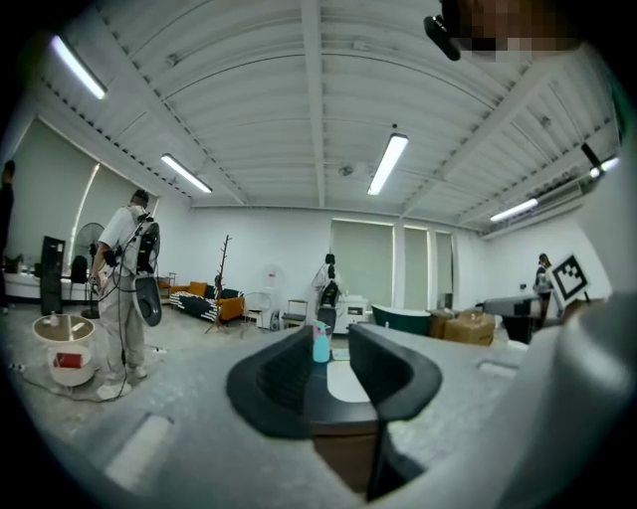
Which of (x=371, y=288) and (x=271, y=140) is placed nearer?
(x=271, y=140)

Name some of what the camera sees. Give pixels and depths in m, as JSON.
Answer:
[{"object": "spray bottle", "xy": [320, 343], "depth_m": 0.621}]

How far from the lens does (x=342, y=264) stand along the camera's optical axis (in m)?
3.299

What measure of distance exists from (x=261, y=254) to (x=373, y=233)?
2.638 meters

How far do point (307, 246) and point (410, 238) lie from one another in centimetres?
253.1

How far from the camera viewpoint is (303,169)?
229.6 centimetres

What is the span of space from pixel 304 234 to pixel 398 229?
2.247 m

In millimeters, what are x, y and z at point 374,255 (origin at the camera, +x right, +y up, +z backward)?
(1151, -95, -3355)

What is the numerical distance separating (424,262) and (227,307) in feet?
14.637

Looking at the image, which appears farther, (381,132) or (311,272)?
(311,272)

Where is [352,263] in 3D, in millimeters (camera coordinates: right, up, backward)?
(630, -270, -3308)

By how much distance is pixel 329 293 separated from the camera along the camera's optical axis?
226.7 centimetres

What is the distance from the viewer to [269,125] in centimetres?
144.6

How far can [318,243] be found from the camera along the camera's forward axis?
332.1 cm

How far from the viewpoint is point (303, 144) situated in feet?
5.834

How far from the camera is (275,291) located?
2.909 m

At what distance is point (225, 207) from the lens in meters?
3.395

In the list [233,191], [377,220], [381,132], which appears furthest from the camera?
[377,220]
